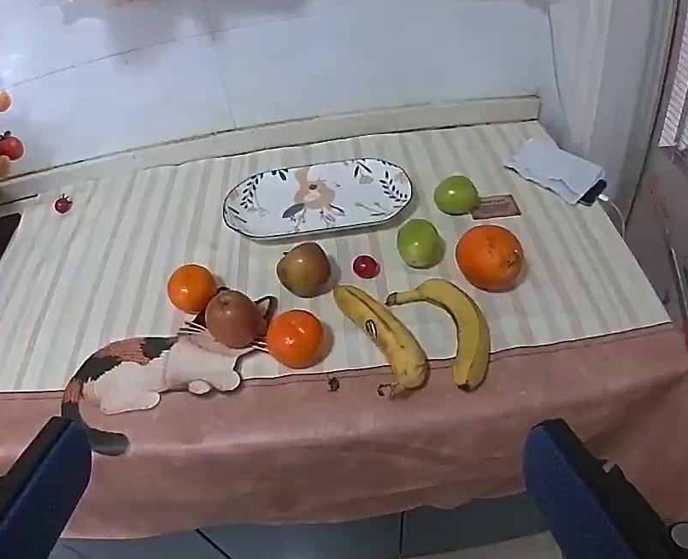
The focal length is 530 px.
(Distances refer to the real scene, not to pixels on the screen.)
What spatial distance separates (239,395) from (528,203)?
487mm

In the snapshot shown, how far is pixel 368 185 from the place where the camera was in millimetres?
791

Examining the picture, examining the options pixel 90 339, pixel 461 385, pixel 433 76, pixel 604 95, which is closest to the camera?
pixel 461 385

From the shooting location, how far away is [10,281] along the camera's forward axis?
28.91 inches

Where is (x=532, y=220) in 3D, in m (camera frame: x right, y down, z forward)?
(0.268, -0.082, 0.719)

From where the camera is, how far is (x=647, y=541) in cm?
7.0

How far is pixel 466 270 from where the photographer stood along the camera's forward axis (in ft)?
2.079

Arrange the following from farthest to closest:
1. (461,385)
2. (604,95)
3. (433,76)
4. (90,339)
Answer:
(433,76) → (604,95) → (90,339) → (461,385)

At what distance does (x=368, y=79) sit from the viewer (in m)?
0.844

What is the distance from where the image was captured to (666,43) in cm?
63.9

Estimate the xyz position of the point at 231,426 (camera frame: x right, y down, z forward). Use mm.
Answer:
(-118, 155, 538)

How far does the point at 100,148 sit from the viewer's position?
0.870m

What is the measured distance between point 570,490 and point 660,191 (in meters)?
0.871

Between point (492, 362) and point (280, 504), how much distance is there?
0.309m

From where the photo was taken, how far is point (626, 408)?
0.564 m

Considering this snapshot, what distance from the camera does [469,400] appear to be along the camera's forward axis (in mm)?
537

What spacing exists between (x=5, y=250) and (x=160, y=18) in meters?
0.477

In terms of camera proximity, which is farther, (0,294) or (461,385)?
(0,294)

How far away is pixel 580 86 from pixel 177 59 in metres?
0.659

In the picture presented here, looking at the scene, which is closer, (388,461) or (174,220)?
(388,461)

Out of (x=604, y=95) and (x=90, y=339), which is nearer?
(x=90, y=339)

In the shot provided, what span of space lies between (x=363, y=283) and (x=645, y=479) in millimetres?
508

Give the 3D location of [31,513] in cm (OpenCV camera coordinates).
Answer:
(-5.8, 4.5, 8.1)
